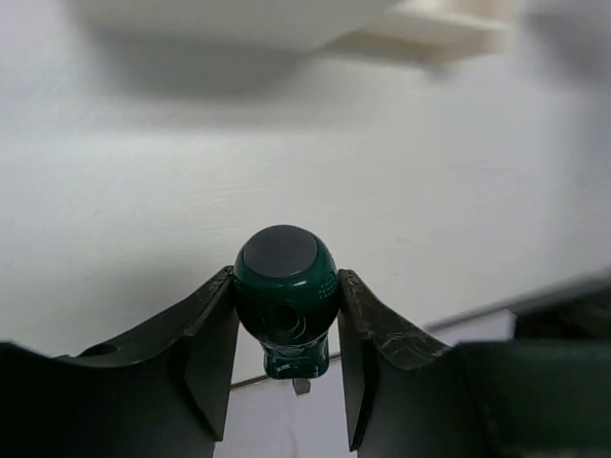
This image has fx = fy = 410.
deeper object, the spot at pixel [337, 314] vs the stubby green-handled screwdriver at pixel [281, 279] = stubby green-handled screwdriver at pixel [281, 279]
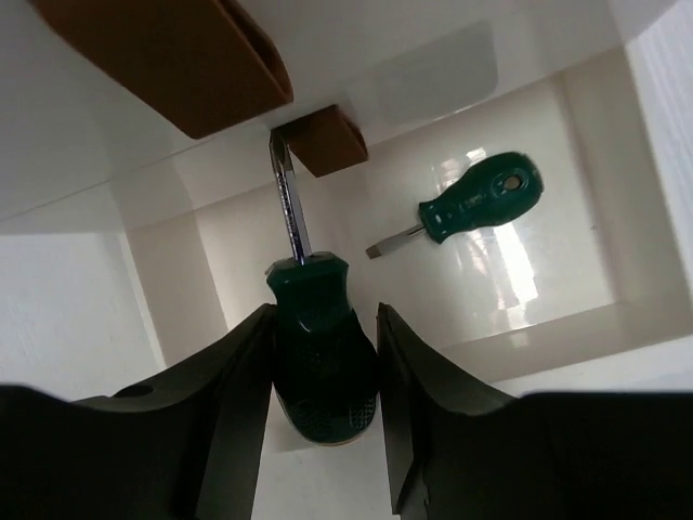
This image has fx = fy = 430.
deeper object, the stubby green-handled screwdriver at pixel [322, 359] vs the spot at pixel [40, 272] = spot at pixel [40, 272]
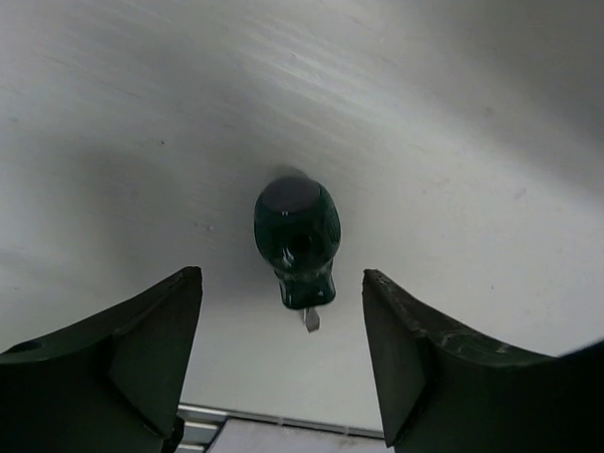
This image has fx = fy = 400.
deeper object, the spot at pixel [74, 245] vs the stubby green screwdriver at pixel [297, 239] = spot at pixel [74, 245]
